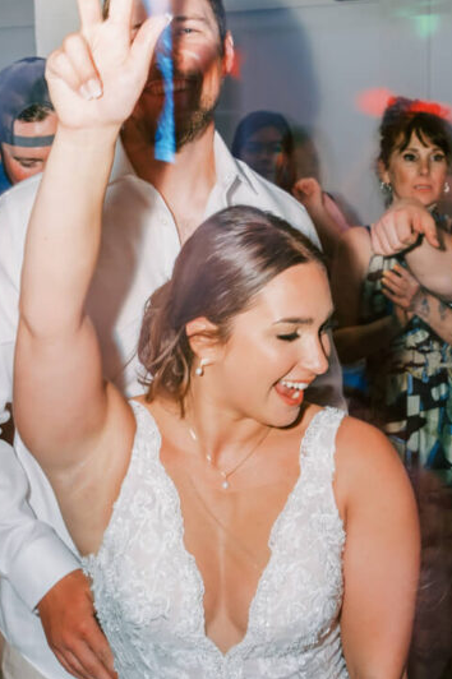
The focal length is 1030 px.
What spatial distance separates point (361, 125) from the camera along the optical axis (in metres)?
4.47

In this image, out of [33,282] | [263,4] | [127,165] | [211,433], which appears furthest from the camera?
[263,4]

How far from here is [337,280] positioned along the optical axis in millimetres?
1798

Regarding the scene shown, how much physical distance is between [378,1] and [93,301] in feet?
11.3

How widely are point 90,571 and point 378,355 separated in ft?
3.03

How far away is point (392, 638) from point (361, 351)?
870 mm

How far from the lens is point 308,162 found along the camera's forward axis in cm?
459

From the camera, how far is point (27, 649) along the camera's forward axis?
116cm

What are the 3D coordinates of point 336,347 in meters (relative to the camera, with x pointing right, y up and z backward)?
(0.19, -0.01, -1.77)

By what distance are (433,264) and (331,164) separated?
316 centimetres

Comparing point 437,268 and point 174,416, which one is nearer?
point 174,416

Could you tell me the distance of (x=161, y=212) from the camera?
4.01 ft

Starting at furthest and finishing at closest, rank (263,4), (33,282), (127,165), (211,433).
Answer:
1. (263,4)
2. (127,165)
3. (211,433)
4. (33,282)

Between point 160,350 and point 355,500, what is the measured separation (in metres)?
0.25

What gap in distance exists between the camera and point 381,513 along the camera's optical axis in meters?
0.97

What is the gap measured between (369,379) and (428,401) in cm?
14

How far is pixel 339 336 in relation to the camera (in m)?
1.77

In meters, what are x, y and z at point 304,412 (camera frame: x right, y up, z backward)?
(0.08, -0.08, -1.06)

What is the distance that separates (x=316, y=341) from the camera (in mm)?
977

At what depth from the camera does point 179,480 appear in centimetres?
100

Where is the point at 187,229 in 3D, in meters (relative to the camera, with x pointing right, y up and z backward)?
(-0.05, 0.13, -1.25)

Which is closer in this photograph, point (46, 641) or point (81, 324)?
point (81, 324)

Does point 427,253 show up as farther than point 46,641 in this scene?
Yes
